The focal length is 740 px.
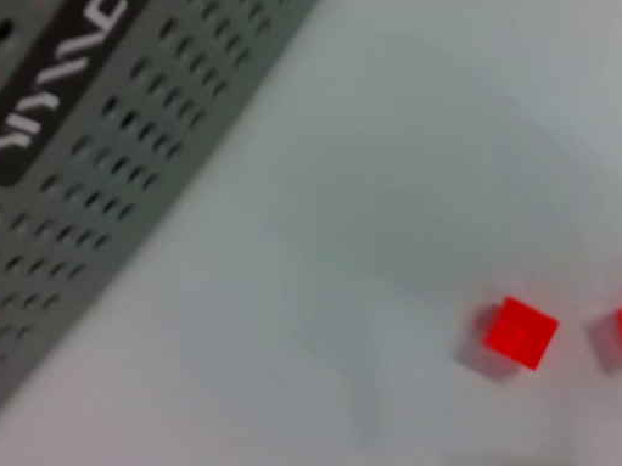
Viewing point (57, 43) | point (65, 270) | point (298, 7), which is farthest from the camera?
point (298, 7)

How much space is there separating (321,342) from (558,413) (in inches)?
2.82

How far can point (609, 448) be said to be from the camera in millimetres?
213

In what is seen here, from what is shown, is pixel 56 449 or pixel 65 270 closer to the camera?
pixel 65 270

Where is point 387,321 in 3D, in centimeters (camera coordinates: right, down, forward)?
(2.3, 2.7, 22.5)

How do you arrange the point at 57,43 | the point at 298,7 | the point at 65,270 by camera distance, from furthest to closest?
the point at 298,7 > the point at 65,270 > the point at 57,43

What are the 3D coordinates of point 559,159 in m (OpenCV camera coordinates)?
(0.075, -0.022, 0.223)

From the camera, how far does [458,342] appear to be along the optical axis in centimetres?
22.1

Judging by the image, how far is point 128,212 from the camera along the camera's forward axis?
0.197m

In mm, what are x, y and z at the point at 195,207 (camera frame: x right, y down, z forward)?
(-37, -8, 236)

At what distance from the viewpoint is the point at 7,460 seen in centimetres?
23.5

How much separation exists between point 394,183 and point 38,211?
109 mm

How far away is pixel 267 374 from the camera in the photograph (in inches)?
8.96

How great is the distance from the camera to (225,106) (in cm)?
20.8

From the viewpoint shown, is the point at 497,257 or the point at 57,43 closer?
the point at 57,43

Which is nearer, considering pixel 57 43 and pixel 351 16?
pixel 57 43

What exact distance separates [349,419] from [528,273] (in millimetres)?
69

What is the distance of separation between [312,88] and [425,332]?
0.277ft

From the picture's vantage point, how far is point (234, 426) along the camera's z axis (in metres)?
0.227

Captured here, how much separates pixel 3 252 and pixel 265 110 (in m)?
0.102

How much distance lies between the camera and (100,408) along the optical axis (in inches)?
9.17

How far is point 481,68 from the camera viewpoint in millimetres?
229

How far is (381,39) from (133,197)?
0.095 m
